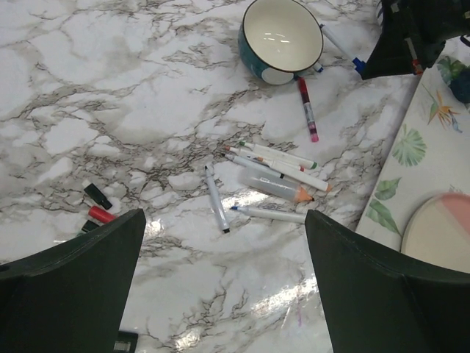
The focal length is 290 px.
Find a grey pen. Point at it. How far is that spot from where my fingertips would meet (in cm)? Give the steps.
Where the fingertips would meet: pixel (224, 216), depth ≈ 14.9 cm
Grey pen: pixel (217, 206), depth ≈ 35.7 cm
Ahead = object depth - fingertip depth = 35.7 - 14.9 = 20.8 cm
Right of the fingertips ≈ -1.7 cm
Down from the fingertips ≈ 1.4 cm
Straight-line distance = √(ahead² + right² + down²) = √(20.8² + (-1.7)² + 1.4²) = 20.9 cm
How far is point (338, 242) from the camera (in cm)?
10.2
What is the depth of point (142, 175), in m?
0.349
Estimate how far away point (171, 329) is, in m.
0.320
